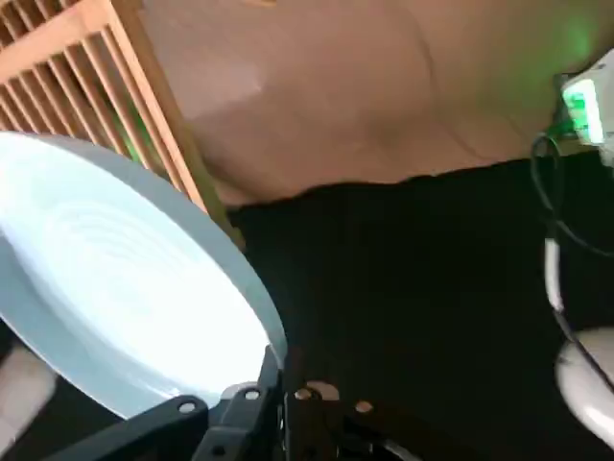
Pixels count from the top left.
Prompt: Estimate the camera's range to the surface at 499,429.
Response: 55.1 cm

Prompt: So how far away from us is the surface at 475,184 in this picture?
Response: 66.4 cm

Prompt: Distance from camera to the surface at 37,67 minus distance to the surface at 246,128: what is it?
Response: -34.1 cm

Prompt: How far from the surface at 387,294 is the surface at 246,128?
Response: 39.0 cm

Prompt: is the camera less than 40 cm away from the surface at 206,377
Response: Yes

